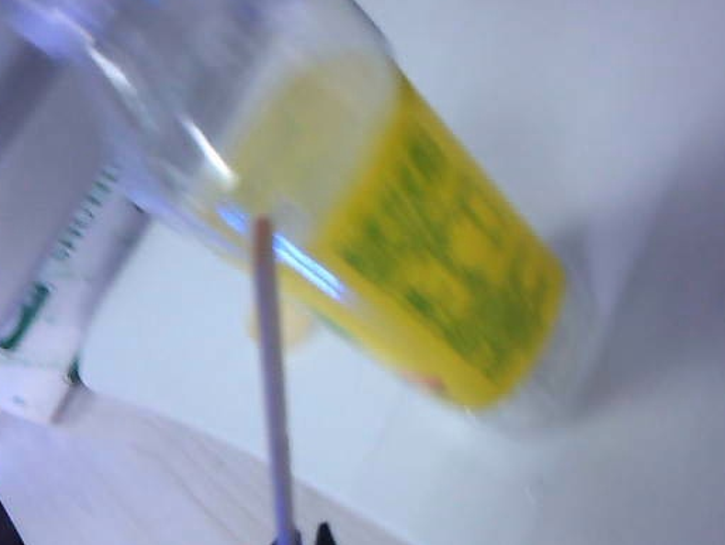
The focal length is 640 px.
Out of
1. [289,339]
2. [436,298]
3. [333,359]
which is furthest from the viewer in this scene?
[289,339]

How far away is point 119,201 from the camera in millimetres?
570

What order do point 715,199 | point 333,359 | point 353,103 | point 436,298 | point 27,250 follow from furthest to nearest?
point 27,250
point 333,359
point 715,199
point 436,298
point 353,103

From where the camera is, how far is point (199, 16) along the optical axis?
4.92 inches

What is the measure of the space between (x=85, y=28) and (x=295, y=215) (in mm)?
52

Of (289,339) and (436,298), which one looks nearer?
(436,298)

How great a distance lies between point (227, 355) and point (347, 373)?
93 millimetres

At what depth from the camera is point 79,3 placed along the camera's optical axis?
0.387ft

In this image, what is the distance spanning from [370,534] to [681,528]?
0.527 ft

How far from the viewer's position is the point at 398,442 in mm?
230

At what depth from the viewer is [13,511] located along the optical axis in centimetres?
52.2

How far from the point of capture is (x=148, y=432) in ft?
1.488

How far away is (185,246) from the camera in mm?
433

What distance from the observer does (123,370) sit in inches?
15.82

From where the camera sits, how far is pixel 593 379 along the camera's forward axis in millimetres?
193

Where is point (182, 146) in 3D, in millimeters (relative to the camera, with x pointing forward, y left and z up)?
(130, 36, 25)

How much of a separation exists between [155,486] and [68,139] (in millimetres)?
392

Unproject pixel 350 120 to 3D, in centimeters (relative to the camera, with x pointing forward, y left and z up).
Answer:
(13.4, 0.2, 3.2)

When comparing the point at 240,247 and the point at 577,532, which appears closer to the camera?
the point at 240,247

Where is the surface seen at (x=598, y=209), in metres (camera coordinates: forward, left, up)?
(0.223, -0.082, 0.022)

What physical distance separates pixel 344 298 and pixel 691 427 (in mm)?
99

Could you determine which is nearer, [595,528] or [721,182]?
[595,528]

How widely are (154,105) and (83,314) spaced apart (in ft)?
1.527
